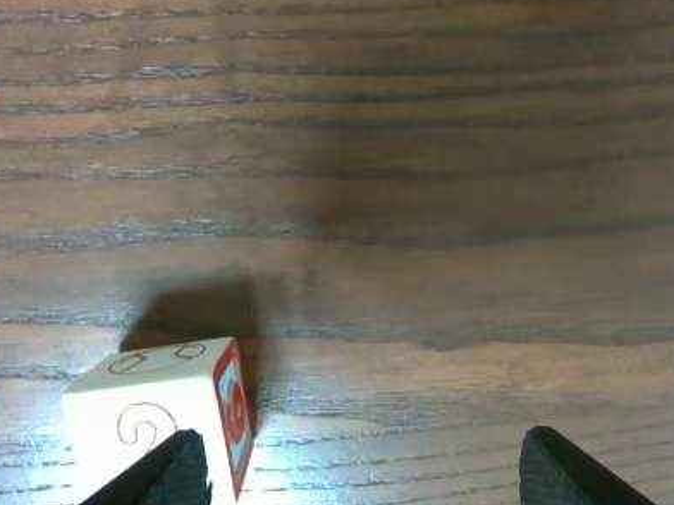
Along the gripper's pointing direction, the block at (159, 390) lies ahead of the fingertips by 1.9 cm.
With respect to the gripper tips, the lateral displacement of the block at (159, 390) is 4.0 cm left.
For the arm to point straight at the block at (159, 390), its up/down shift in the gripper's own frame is 0.2 cm up.
